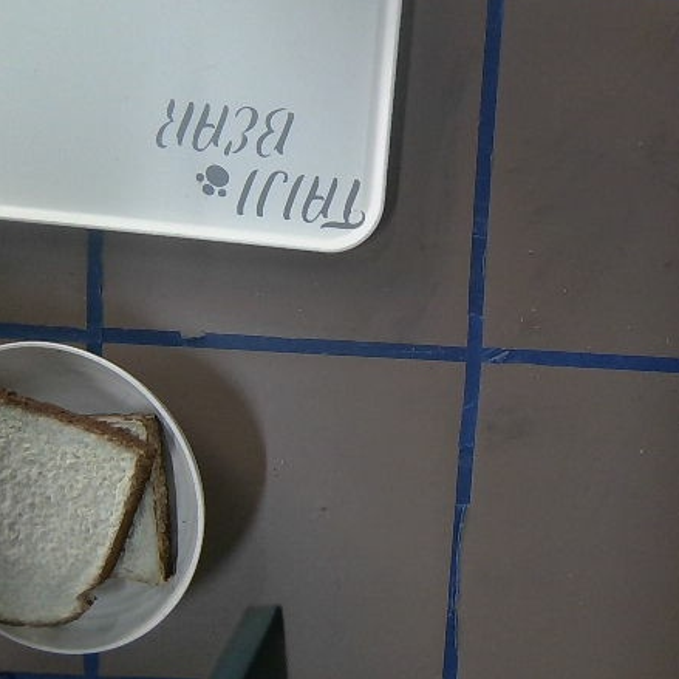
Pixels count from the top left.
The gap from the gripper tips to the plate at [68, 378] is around thirty-nine centimetres.
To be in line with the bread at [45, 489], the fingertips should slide twenty-six centimetres to the left.
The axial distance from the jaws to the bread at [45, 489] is twenty-eight centimetres.
